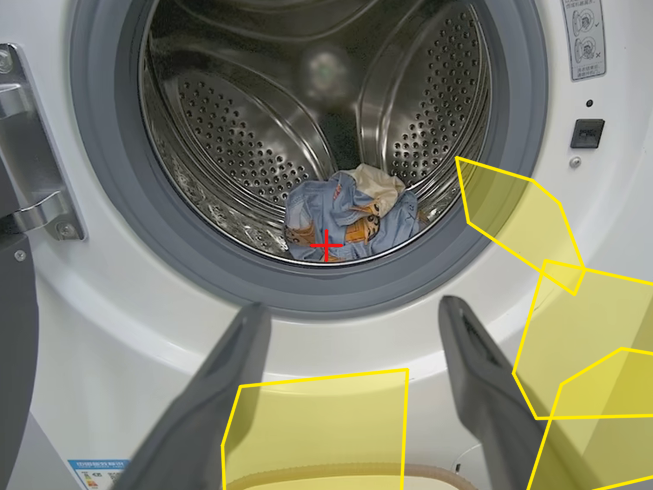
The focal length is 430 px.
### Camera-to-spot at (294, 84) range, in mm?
598

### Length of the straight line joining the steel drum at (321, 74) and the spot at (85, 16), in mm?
378

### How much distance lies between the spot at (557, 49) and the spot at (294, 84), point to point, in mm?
402

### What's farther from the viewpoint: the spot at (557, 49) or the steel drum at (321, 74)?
steel drum at (321, 74)

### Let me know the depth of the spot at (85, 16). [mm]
255

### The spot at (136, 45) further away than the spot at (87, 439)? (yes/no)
no

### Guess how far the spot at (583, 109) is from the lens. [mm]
279

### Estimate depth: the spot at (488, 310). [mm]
366

